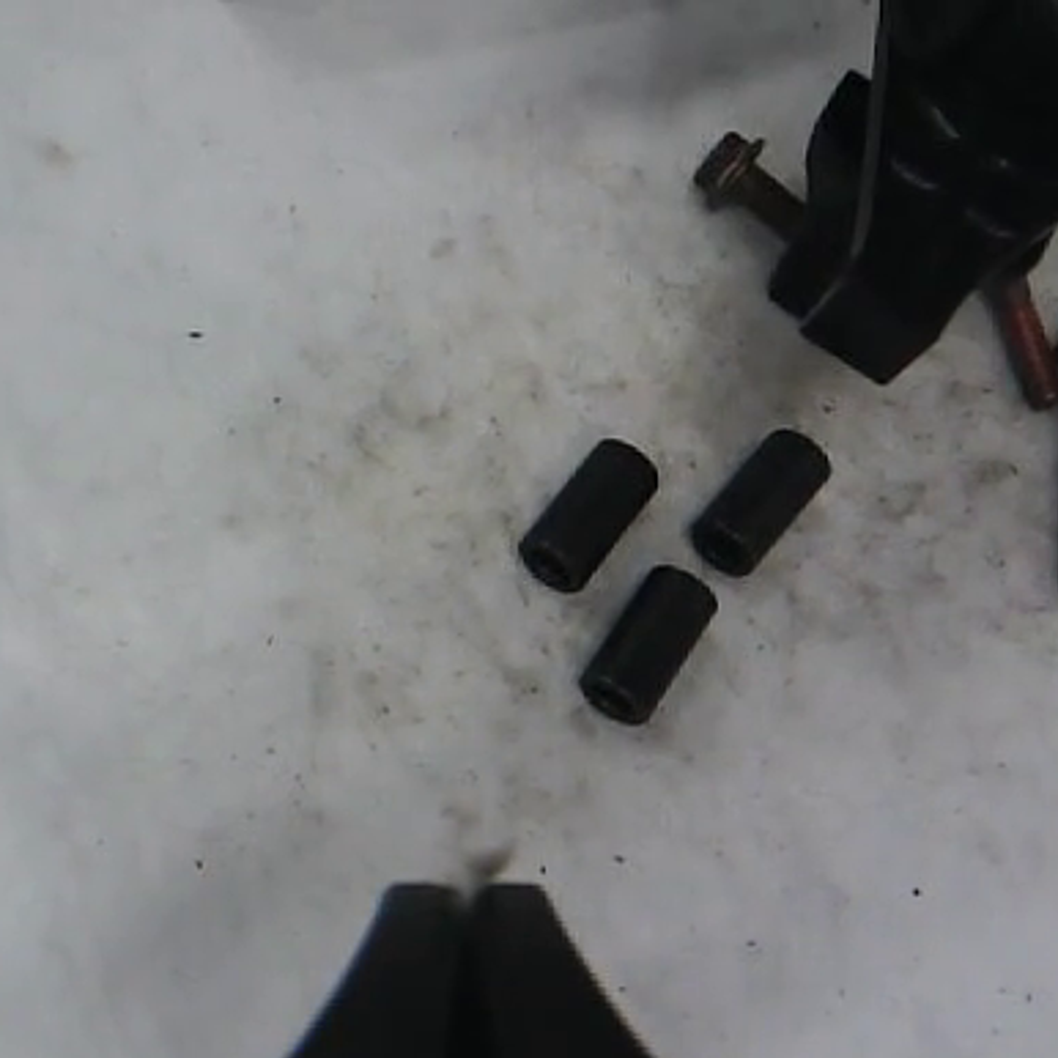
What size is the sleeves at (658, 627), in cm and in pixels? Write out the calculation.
Actual size ≈ 3.7 cm
Endpoints: (603, 715), (692, 576)
Apparent size = √((692 − 603)² + (715 − 576)²) = 165 px
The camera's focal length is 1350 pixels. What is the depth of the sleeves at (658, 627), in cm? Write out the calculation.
Depth = focal length × actual size / apparent size = 1350 × 3.7 / 165 = 30.3 cm
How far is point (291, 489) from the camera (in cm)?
30.4
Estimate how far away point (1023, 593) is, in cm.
33.9
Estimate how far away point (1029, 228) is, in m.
0.271
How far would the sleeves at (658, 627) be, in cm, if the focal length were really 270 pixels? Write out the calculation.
Depth = focal length × actual size / apparent size = 270 × 3.7 / 165 = 6.1 cm
